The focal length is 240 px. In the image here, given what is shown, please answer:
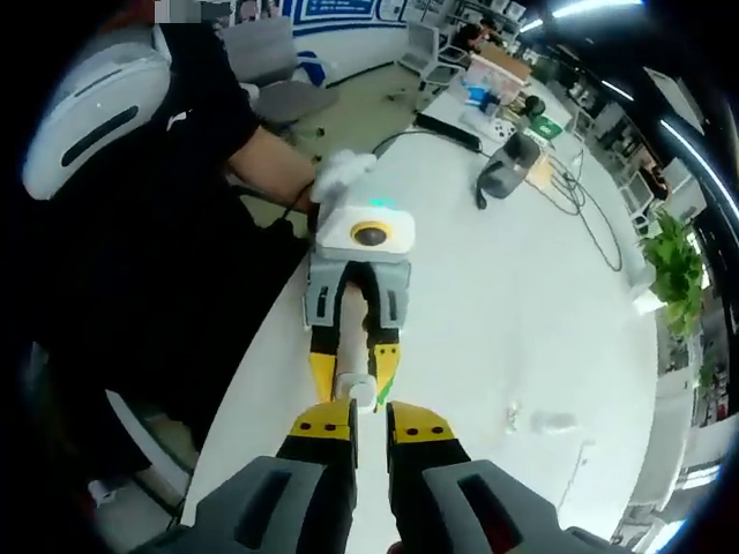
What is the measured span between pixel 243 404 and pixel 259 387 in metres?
0.03

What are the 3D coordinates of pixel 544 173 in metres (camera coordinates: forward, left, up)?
(0.492, -0.431, 0.293)

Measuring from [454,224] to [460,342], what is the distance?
0.18 metres

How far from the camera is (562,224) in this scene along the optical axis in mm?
467

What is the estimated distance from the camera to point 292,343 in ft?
0.80

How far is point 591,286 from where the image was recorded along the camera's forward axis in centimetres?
41.6

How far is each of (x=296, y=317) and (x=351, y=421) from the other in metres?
0.19

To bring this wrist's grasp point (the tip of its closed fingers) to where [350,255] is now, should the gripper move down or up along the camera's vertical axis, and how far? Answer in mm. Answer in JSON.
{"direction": "up", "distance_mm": 79}

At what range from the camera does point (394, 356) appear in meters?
0.19

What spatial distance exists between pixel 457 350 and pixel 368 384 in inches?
6.72

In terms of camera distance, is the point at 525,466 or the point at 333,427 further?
the point at 525,466

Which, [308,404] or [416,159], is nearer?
[308,404]

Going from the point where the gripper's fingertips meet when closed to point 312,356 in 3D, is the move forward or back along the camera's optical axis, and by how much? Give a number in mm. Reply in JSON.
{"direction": "forward", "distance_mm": 47}

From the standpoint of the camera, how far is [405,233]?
0.17 meters

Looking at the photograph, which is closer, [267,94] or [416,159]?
[416,159]

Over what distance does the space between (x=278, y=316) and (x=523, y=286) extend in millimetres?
359

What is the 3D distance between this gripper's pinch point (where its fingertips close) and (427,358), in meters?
0.15

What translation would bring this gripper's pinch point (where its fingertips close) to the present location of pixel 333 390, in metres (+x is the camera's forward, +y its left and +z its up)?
(0.040, 0.046, -0.023)

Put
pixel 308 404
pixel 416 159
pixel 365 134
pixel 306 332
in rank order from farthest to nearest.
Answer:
pixel 365 134, pixel 416 159, pixel 306 332, pixel 308 404

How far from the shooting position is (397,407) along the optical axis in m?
0.10

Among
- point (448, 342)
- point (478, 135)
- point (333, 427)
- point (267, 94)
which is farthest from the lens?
point (267, 94)

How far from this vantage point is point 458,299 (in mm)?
311

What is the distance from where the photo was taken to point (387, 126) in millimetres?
1712

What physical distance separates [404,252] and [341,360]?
0.435 ft

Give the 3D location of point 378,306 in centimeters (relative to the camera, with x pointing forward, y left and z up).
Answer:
(20.4, 0.2, -1.8)

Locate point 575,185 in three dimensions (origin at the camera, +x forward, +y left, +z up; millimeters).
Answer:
(604, -683, 350)

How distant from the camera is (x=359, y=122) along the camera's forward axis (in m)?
1.66
